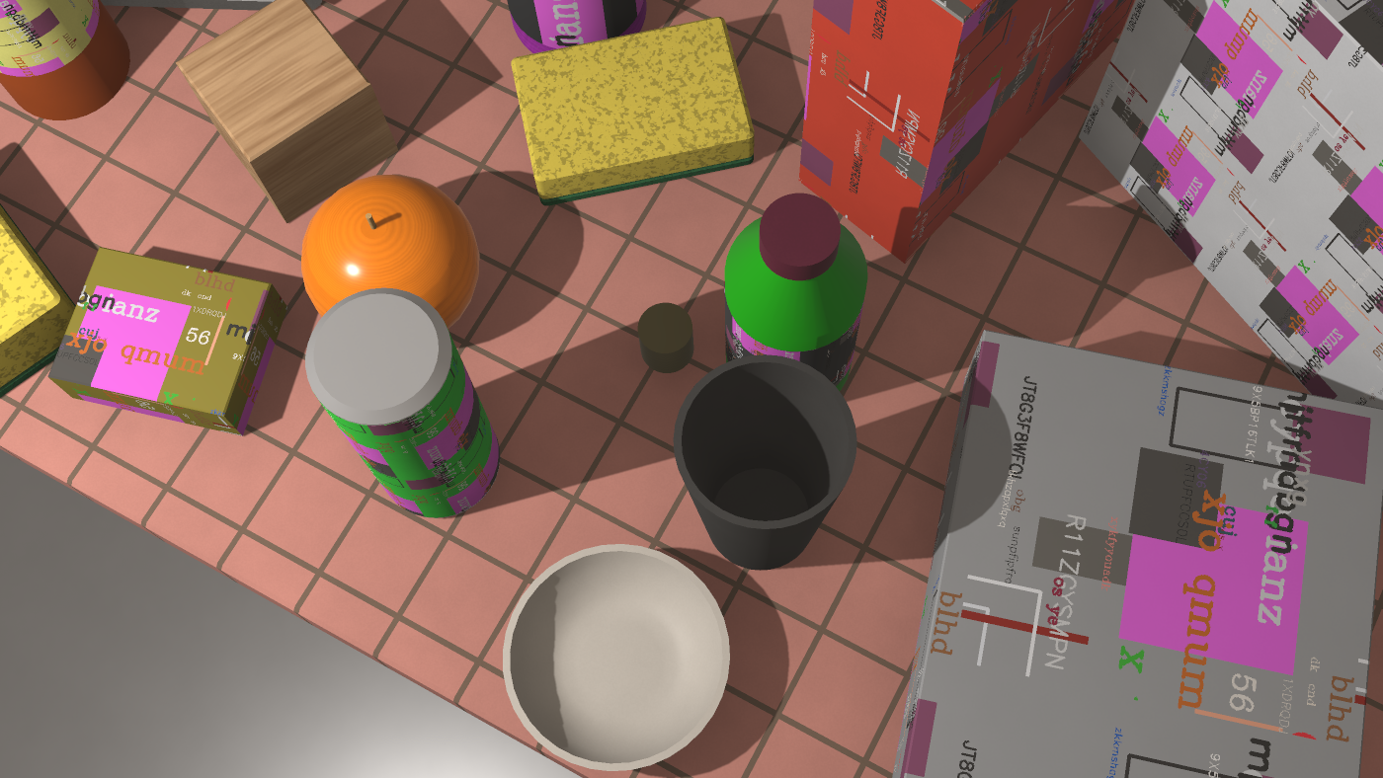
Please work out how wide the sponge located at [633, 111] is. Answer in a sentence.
For the sponge located at [633, 111], the width is 70mm.
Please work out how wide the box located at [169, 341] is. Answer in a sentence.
For the box located at [169, 341], the width is 86mm.
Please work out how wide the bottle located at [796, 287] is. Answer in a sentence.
For the bottle located at [796, 287], the width is 55mm.
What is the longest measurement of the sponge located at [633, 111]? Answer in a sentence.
Taking its longest dimension, the sponge located at [633, 111] measures about 100mm.
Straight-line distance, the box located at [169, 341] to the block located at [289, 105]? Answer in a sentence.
The actual distance between the box located at [169, 341] and the block located at [289, 105] is close to 115mm.
